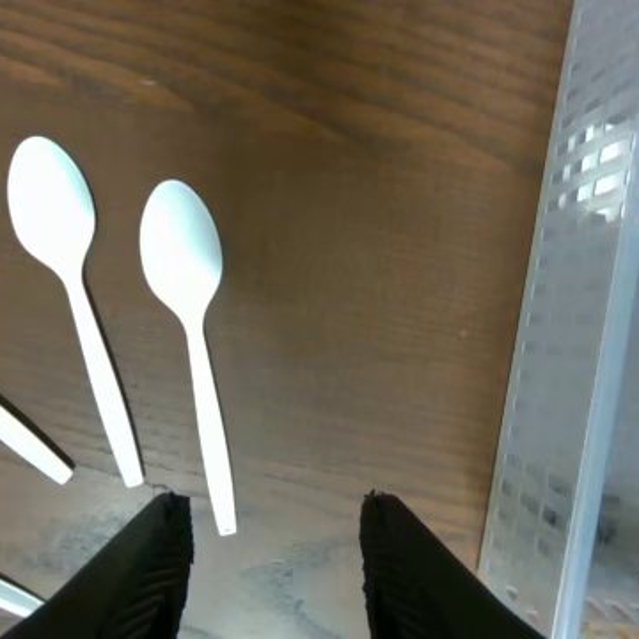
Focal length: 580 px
Prompt: Looking at this shot, is the white spoon at pixel (48, 194) on the right side of the fingertips?
A: No
B: Yes
Response: A

Prompt: If we drive the gripper forward 0.1 m, do the fingertips go past the point where they'd be even with the white spoon at pixel (48, 194)?
A: No
B: Yes
Response: A

